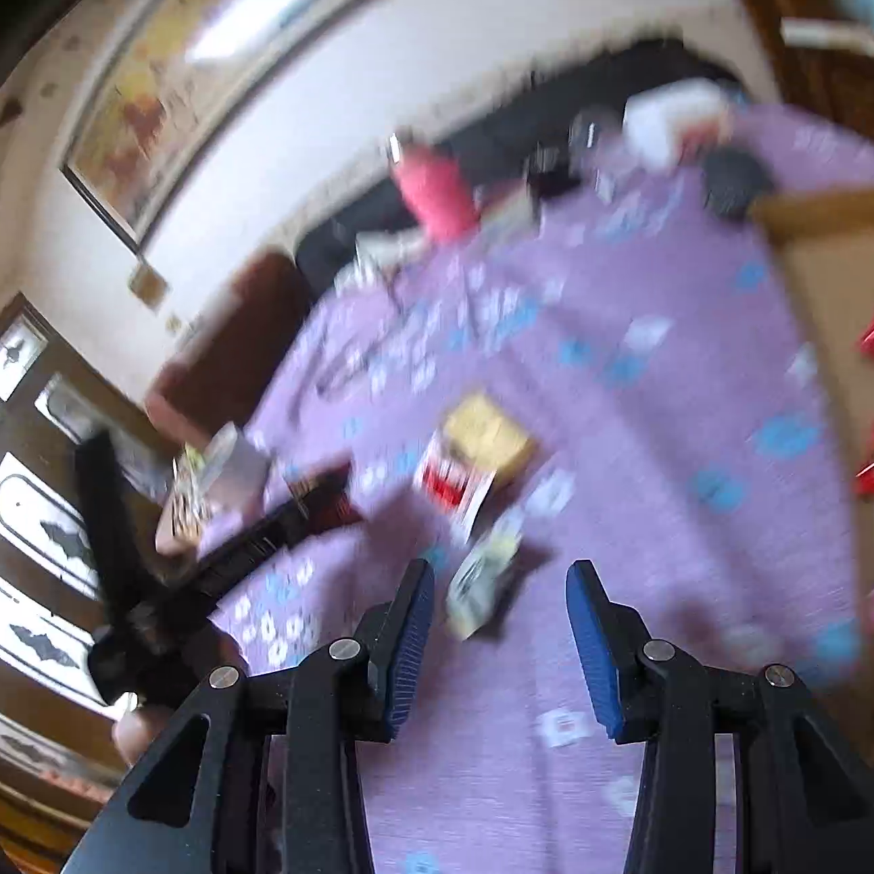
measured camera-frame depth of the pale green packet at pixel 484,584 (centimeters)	18.6
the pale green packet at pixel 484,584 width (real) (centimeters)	2.6
